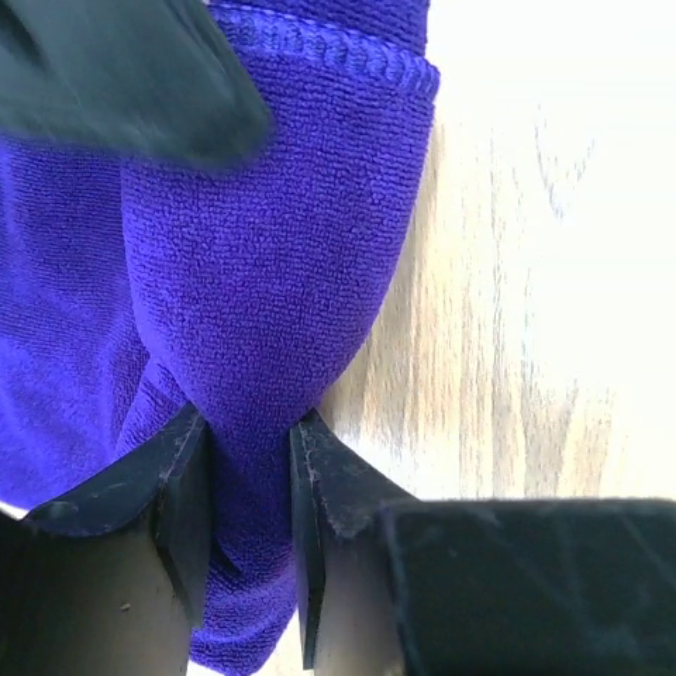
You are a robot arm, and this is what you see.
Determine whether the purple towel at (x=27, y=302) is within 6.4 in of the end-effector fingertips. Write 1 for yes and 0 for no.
1
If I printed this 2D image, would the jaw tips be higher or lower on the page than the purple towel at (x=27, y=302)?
lower
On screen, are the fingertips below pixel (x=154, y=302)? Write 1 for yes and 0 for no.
1
